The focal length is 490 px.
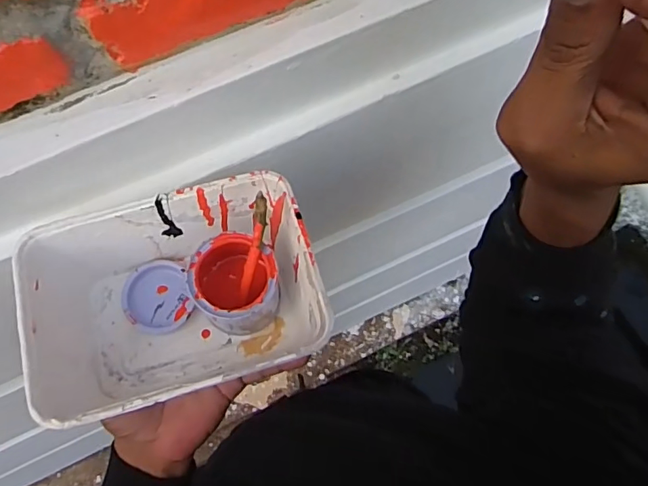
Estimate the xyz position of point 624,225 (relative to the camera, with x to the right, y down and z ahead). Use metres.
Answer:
(0.945, -0.054, 1.629)

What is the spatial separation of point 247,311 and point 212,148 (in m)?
0.120

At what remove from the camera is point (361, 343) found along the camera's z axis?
60.65 inches

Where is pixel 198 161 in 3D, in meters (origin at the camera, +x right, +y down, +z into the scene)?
(-0.089, -0.057, 0.342)

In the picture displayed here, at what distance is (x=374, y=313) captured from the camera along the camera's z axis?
1.553m

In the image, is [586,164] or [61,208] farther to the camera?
[61,208]

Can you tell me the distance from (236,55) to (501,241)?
0.216 m

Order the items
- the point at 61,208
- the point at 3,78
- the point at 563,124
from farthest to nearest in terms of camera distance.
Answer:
the point at 61,208, the point at 3,78, the point at 563,124

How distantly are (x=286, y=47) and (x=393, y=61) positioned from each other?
95 millimetres

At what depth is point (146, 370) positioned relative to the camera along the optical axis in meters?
0.336

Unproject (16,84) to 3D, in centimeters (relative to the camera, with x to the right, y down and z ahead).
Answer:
(-16.4, -8.5, 25.2)

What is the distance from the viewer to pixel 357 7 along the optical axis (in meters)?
0.309

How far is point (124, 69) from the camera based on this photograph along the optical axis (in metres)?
0.278

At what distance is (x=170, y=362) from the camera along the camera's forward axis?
33.9 centimetres

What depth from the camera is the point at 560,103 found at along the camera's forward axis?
0.181 meters

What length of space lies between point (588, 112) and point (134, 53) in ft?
0.748

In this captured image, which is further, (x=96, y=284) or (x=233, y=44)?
(x=96, y=284)

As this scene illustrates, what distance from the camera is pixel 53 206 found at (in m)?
0.316

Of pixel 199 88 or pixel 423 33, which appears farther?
pixel 423 33

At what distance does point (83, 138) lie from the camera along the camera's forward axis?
280 mm

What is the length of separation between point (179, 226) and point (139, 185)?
4.2 centimetres

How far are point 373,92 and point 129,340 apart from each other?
25.3 centimetres

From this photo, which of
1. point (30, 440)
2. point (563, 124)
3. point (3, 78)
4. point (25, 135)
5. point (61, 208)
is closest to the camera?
point (563, 124)
